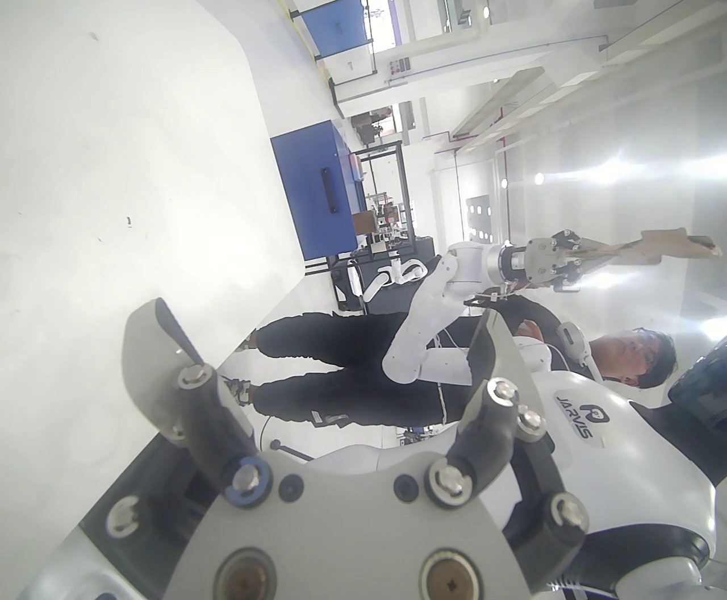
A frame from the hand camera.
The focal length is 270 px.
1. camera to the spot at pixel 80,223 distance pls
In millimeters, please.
Around 232 millimeters
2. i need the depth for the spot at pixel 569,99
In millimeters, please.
Around 4708 millimeters
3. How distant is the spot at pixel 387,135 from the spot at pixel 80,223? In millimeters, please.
Around 7714 millimeters
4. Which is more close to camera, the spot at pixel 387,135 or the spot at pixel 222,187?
The spot at pixel 222,187
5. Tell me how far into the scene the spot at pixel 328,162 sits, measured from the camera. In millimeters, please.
Around 840 millimeters
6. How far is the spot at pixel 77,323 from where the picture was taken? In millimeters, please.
Around 218 millimeters
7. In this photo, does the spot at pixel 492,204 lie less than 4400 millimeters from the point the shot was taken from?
No
